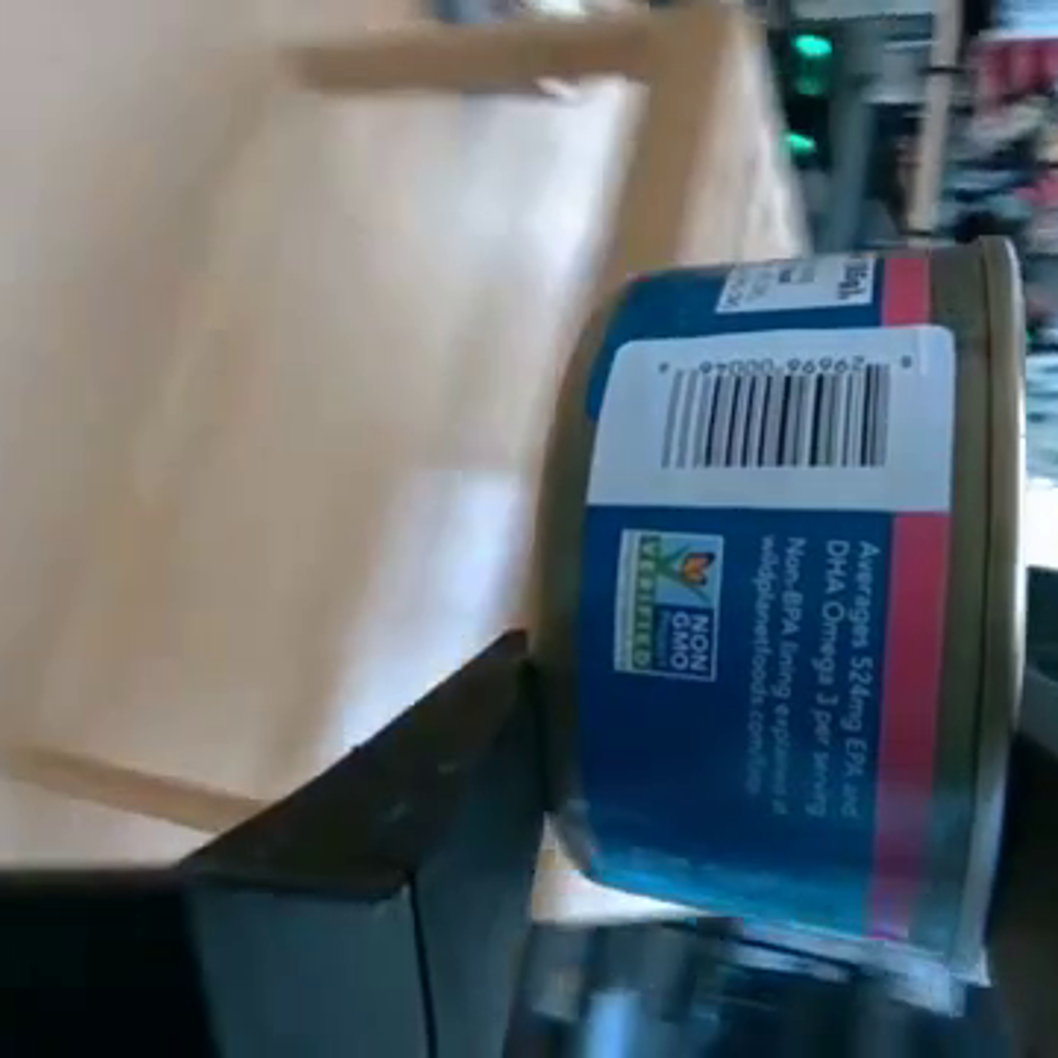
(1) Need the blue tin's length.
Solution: about 6.7cm
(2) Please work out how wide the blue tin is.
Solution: about 4.3cm
